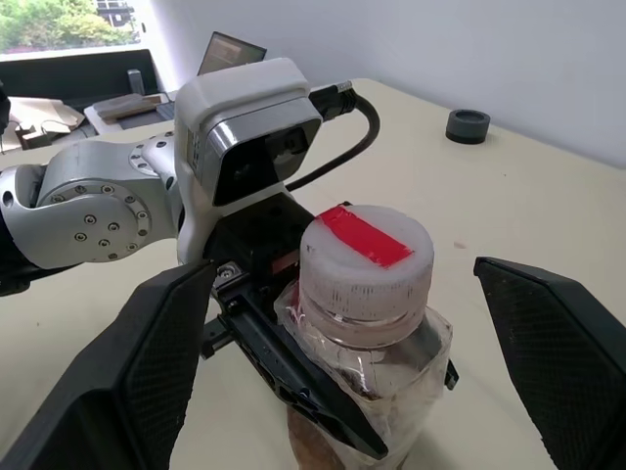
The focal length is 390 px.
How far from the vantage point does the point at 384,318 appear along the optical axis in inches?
4.48

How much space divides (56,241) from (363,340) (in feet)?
0.602

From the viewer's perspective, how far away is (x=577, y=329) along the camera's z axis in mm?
66

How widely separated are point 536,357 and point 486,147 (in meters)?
0.629

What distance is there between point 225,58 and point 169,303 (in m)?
1.227

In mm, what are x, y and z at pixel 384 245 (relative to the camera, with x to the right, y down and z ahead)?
(23, 3, 117)

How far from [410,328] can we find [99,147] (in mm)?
204

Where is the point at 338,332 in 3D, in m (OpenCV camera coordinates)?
(0.009, 0.029, 0.118)

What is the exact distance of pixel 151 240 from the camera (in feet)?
0.789

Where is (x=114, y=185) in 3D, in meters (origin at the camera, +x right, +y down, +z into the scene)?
(-0.107, -0.028, 0.211)

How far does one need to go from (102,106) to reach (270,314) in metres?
1.085

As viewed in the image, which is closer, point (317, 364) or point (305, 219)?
point (317, 364)

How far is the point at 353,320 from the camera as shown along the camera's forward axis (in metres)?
0.114

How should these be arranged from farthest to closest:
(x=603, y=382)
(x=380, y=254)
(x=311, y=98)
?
(x=311, y=98), (x=380, y=254), (x=603, y=382)

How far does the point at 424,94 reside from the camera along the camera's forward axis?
81.8 cm

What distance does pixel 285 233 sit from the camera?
6.73 inches

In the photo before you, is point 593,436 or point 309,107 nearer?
point 593,436

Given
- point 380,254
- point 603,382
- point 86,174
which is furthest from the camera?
point 86,174

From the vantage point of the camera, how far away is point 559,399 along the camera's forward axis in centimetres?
7.0

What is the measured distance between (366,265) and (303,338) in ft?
0.120

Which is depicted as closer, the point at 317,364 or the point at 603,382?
the point at 603,382

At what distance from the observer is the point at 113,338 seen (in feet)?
0.214

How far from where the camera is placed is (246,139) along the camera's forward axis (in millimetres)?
127
